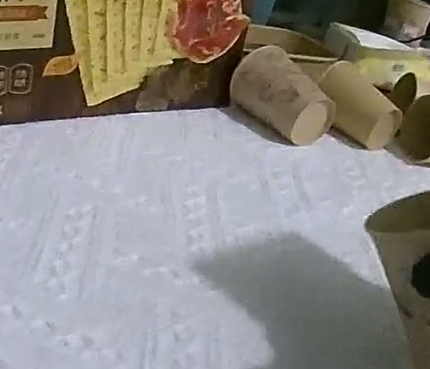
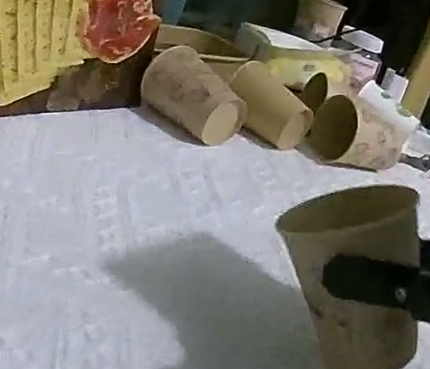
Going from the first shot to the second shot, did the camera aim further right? yes
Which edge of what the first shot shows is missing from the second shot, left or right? left
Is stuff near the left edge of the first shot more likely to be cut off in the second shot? yes
